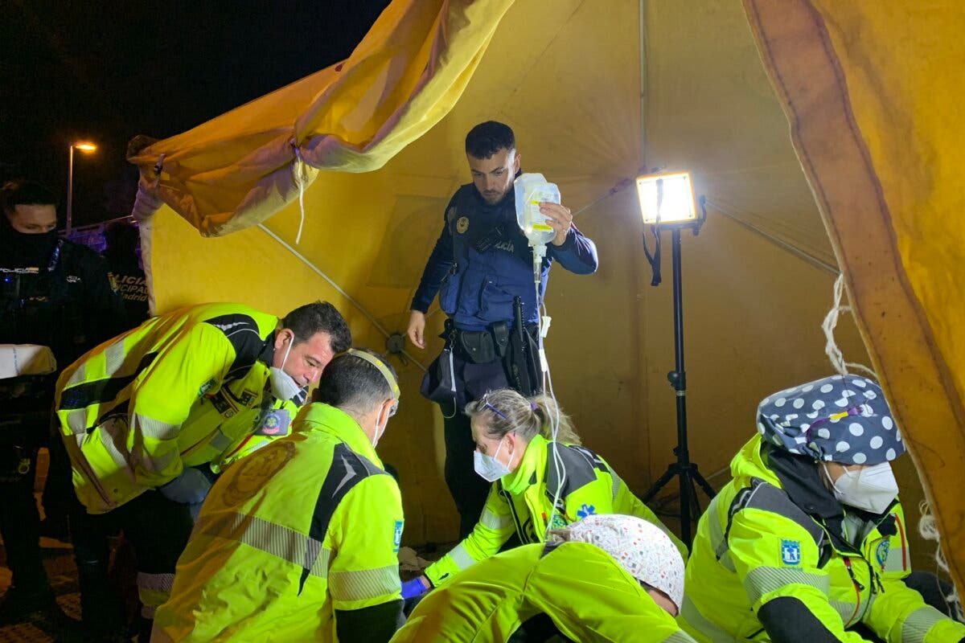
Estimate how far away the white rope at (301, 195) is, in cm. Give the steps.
Edges: (298, 148), (299, 243)
True size: about 29.2 cm
Apparent size = sqrt((299 - 298)^2 + (243 - 148)^2) = 95 px
Focal length: about 660 px
Depth = focal length * true size / apparent size = 660 * 29.2 / 95 = 202.9 cm
